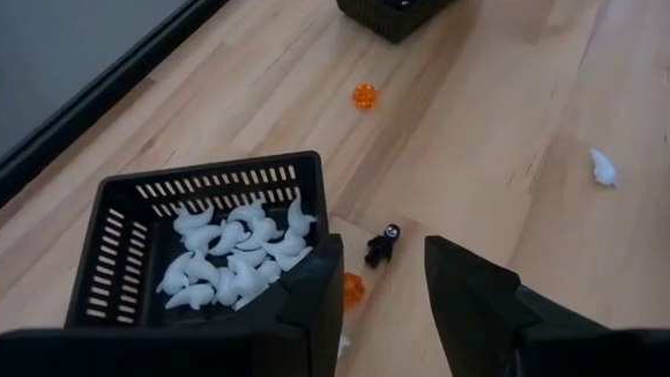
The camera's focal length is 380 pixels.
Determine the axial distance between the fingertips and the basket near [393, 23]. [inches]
Something like 11.9 inches.
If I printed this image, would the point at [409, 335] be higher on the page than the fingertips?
No.
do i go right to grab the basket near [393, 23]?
yes
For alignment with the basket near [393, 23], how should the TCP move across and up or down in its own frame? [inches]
You'd move 0.9 inches right and 3.3 inches up.
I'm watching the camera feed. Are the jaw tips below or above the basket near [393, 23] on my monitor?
In the image, the jaw tips are below the basket near [393, 23].
